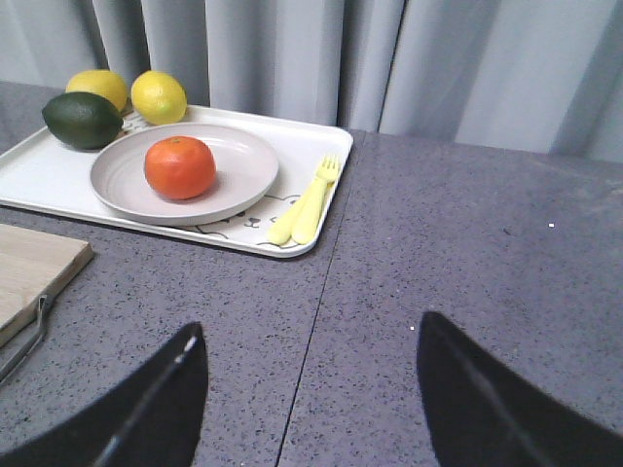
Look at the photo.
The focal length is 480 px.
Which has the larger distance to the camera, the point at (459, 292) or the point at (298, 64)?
It would be the point at (298, 64).

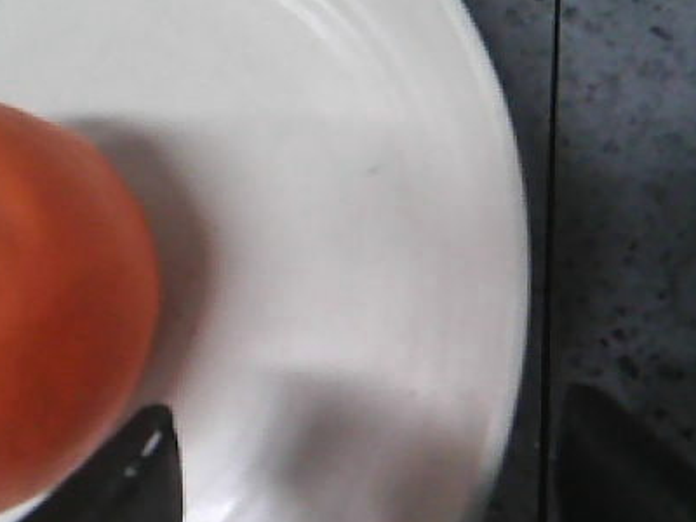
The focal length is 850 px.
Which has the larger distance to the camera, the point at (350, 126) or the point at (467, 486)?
It would be the point at (350, 126).

